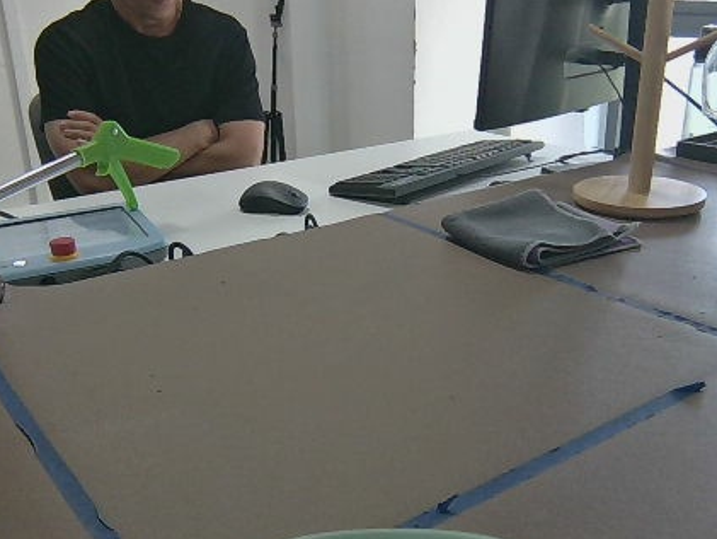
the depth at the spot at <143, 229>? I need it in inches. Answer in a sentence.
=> The spot at <143, 229> is at a depth of 40.1 inches.
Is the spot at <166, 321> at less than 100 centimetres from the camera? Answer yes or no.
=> yes
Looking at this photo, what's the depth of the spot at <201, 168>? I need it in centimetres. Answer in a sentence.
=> Looking through the camera, the spot at <201, 168> is about 166.0 centimetres away.
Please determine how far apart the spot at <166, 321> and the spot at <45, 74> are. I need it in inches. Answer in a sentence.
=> Measured in 3D, the distance from the spot at <166, 321> to the spot at <45, 74> is 47.6 inches.
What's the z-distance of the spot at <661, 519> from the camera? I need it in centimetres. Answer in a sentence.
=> The z-distance from the camera to the spot at <661, 519> is 34.2 centimetres.
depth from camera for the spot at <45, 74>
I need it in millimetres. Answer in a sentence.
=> In camera coordinates, the spot at <45, 74> has a depth of 1581 millimetres.
